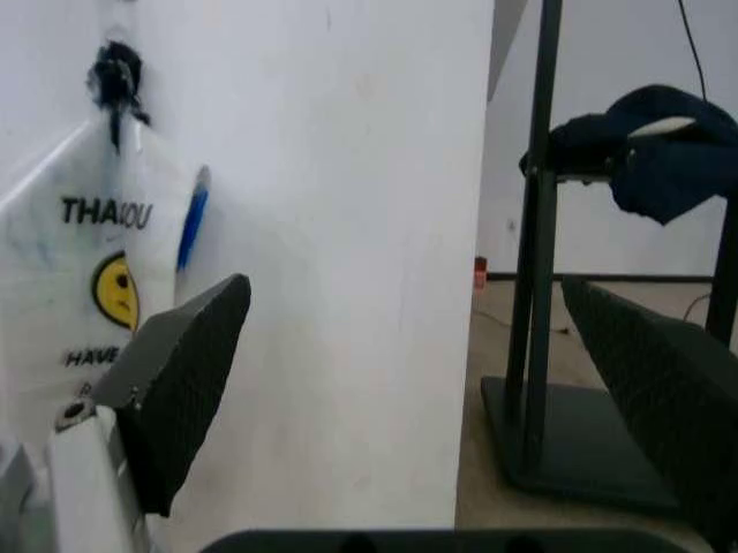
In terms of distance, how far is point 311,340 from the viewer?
0.578 metres

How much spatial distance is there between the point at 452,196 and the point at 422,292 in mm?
123

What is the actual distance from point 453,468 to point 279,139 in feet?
1.663

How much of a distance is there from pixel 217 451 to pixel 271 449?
0.265 ft

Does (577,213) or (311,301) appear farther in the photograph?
(577,213)

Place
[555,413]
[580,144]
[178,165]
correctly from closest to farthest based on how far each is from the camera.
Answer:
[178,165], [580,144], [555,413]

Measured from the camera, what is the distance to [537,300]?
0.932m

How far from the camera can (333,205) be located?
558mm

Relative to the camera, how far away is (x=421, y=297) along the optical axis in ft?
1.992

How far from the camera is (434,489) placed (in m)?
0.662

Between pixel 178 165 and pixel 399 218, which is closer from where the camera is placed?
pixel 178 165

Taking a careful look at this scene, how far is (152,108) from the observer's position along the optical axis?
0.490 m

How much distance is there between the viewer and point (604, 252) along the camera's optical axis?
237.7 centimetres

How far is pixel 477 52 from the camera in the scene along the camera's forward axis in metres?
0.572

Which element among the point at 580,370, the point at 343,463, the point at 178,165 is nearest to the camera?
the point at 178,165

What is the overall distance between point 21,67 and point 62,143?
75 mm

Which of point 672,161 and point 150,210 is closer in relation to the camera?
point 150,210

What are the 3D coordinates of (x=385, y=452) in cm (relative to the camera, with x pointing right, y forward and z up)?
(3.5, 63.1, -21.9)

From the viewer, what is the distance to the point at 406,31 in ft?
1.788

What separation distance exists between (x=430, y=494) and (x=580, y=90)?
6.975ft

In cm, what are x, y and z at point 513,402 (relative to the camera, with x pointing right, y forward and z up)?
(44.3, 111.1, -27.6)

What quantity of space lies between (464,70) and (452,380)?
0.375 metres

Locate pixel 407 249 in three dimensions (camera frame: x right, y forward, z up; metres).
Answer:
(0.067, 0.591, 0.035)
